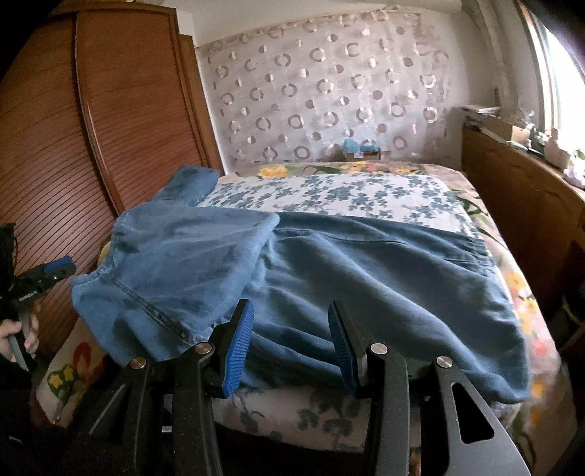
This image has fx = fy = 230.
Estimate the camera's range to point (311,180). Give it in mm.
~500 mm
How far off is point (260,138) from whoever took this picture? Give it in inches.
~80.3 in
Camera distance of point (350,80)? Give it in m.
~1.508 m
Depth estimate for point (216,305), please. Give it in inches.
~7.8 in
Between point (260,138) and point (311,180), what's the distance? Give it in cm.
~184.9 cm
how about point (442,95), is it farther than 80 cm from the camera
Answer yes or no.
Yes
